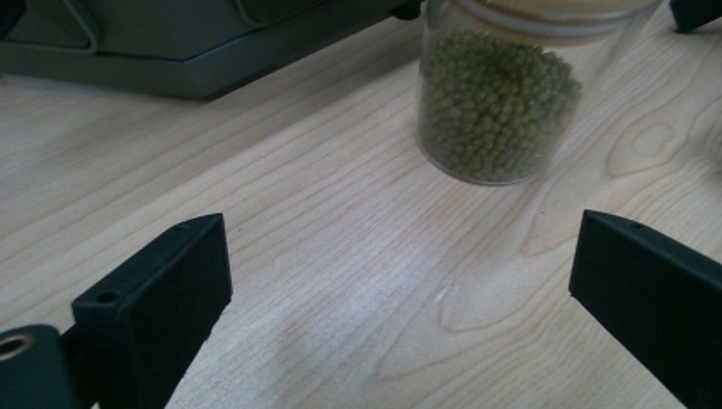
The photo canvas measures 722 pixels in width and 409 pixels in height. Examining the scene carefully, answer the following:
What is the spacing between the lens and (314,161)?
0.150 meters

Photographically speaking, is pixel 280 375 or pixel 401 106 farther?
pixel 401 106

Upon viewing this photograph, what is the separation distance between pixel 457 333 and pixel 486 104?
0.070 metres

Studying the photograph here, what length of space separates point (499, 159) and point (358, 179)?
5.2 cm

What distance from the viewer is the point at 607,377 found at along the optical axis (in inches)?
4.28

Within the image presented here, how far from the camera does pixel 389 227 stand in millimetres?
134

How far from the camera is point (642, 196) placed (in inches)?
5.57

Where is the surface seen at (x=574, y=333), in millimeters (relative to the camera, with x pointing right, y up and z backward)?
(67, -40, -115)

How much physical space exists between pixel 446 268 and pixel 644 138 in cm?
10.8

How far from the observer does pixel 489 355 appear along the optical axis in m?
0.111

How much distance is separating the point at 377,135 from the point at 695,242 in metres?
0.122

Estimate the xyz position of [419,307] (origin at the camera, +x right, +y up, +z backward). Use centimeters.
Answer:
(1.9, -3.3, -11.9)

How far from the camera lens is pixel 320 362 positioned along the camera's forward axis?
111 millimetres

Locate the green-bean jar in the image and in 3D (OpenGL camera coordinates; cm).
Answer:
(494, 103), at (3.9, 3.0, -10.9)

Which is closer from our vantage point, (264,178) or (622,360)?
(622,360)

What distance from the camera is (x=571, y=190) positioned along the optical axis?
14.1 centimetres

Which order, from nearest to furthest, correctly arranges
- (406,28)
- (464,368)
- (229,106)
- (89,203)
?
1. (464,368)
2. (89,203)
3. (229,106)
4. (406,28)

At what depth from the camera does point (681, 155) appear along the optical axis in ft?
0.497
